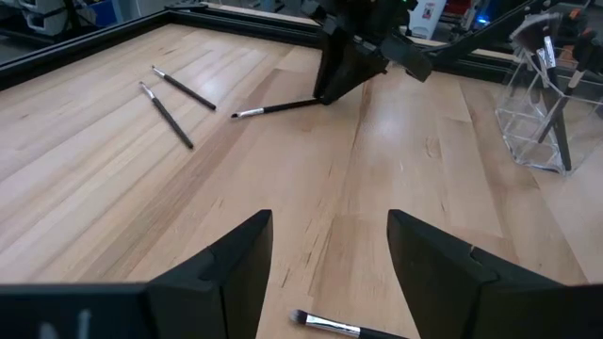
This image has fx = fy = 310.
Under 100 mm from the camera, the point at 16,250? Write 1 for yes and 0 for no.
0
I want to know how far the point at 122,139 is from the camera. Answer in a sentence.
The depth is 284 mm.
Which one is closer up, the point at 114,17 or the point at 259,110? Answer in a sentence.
The point at 259,110 is nearer.
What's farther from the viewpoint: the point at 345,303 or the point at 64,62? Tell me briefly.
Probably the point at 64,62.
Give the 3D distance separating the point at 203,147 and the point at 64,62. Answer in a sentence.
I get 262 mm.
